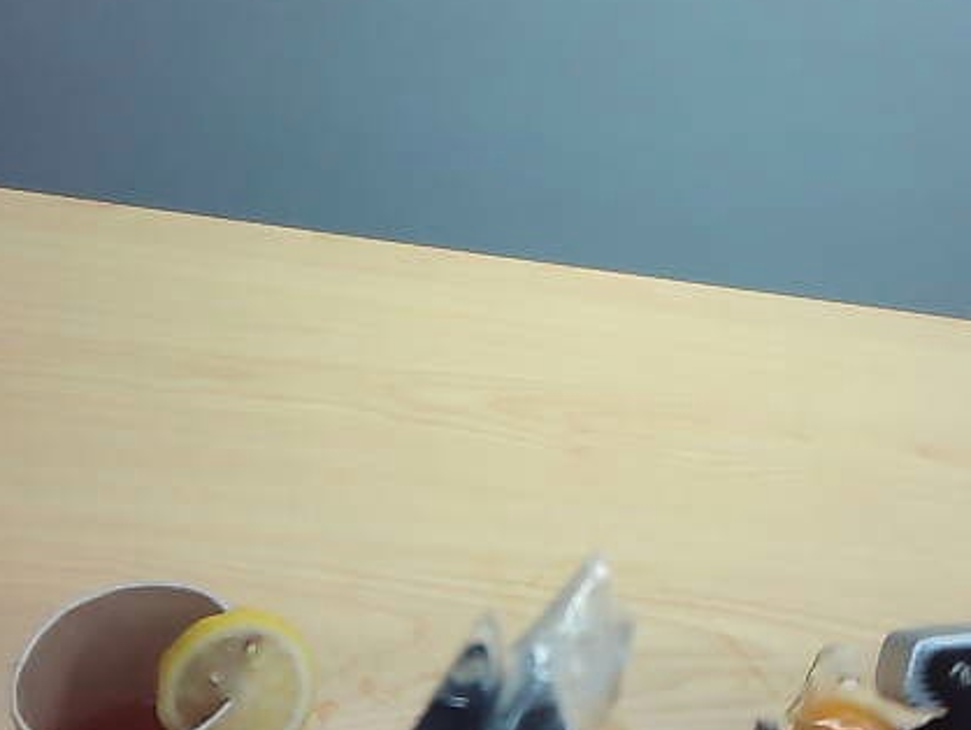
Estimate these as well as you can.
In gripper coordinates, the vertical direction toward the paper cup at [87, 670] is down.
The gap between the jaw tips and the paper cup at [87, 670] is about 36.2 centimeters.
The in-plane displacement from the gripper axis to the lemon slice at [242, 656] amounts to 11.7 centimeters left and 21.9 centimeters down.
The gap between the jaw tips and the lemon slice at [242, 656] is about 31.3 centimeters.
